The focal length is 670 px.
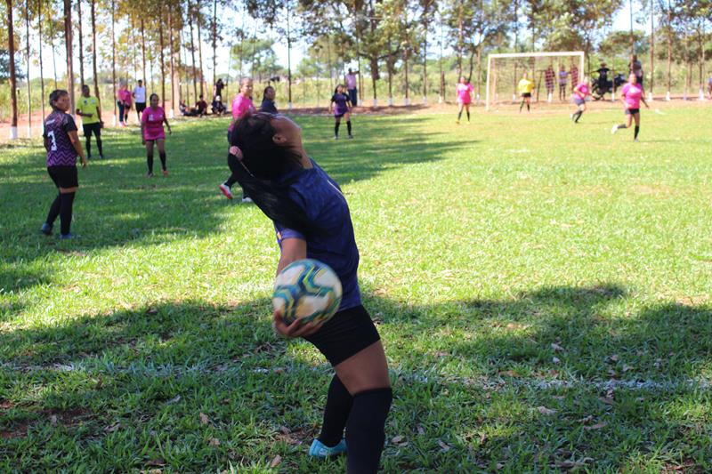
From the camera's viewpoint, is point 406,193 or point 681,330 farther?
point 406,193

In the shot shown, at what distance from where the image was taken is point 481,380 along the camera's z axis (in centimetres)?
429

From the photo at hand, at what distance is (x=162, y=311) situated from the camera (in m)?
5.61

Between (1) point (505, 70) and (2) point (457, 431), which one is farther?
(1) point (505, 70)

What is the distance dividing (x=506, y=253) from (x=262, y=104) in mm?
4533

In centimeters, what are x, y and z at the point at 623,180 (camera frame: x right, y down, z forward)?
(482, -103, 1212)

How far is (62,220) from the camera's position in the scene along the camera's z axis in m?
8.32

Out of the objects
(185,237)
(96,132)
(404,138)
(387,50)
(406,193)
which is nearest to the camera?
(185,237)

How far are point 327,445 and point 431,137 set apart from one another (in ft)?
67.9

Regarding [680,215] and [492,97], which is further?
[492,97]

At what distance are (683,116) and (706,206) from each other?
23.1 metres

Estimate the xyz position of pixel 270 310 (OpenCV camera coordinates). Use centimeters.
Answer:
(-72, 62, 564)

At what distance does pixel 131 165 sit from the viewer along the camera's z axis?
16.5 meters

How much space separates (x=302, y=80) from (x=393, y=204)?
50.3 m

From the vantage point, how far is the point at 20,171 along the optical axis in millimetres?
15445

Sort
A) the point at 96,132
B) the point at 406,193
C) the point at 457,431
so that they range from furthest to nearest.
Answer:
the point at 96,132 > the point at 406,193 > the point at 457,431

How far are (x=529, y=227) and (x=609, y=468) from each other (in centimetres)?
550

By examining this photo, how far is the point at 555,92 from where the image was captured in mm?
45812

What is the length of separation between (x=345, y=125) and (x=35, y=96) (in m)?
33.4

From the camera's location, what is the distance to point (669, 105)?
38281mm

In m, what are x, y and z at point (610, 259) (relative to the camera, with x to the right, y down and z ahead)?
(2.62, 0.23, 6.93)

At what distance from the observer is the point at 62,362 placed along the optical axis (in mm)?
4660

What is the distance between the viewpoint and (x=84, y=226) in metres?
9.16
